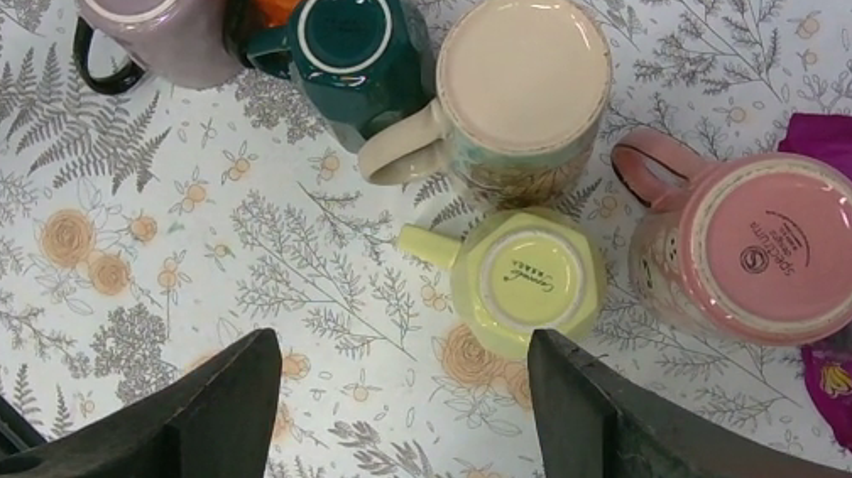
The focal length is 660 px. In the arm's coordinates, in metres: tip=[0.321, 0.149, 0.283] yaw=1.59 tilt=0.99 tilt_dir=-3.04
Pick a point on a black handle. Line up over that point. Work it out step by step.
Black handle: at (114, 85)
Going straight down, the gripper lands at: (460, 341)
Error right in the image: about -0.225 m
Error up in the image: about 0.170 m
Image right, in the arm's axes = (cos(yaw), sin(yaw)) = (cos(1.59), sin(1.59)) = (-0.019, 1.000)
Image up, in the arm's axes = (-sin(yaw), cos(yaw)) = (-1.000, -0.019)
Move = error right * image right + error up * image up = -0.225 * (-0.019, 1.000) + 0.170 * (-1.000, -0.019) = (-0.166, -0.228) m
Target = tip + move = (0.321, 0.149) + (-0.166, -0.228) = (0.155, -0.079) m
Length of the move = sqrt((-0.166)^2 + (-0.228)^2) = 0.282 m
Lined up before the move (within 0.02 m)? 0.282 >= 0.02, so no
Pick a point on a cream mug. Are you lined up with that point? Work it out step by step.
Cream mug: at (511, 120)
Going straight down, the gripper lands at: (460, 341)
Error right in the image: about 0.031 m
Error up in the image: about 0.093 m
Image right, in the arm's axes = (cos(yaw), sin(yaw)) = (cos(1.59), sin(1.59)) = (-0.019, 1.000)
Image up, in the arm's axes = (-sin(yaw), cos(yaw)) = (-1.000, -0.019)
Move = error right * image right + error up * image up = 0.031 * (-0.019, 1.000) + 0.093 * (-1.000, -0.019) = (-0.094, 0.029) m
Target = tip + move = (0.321, 0.149) + (-0.094, 0.029) = (0.227, 0.178) m
Length of the move = sqrt((-0.094)^2 + 0.029^2) = 0.098 m
Lined up (within 0.02 m)? 0.098 >= 0.02, so no
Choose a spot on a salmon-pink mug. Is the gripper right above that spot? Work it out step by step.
Salmon-pink mug: at (756, 247)
Going straight down, the gripper lands at: (460, 341)
Error right in the image: about 0.137 m
Error up in the image: about 0.040 m
Image right, in the arm's axes = (cos(yaw), sin(yaw)) = (cos(1.59), sin(1.59)) = (-0.019, 1.000)
Image up, in the arm's axes = (-sin(yaw), cos(yaw)) = (-1.000, -0.019)
Move = error right * image right + error up * image up = 0.137 * (-0.019, 1.000) + 0.040 * (-1.000, -0.019) = (-0.043, 0.136) m
Target = tip + move = (0.321, 0.149) + (-0.043, 0.136) = (0.278, 0.285) m
Length of the move = sqrt((-0.043)^2 + 0.136^2) = 0.143 m
Lined up (within 0.02 m)? 0.143 >= 0.02, so no
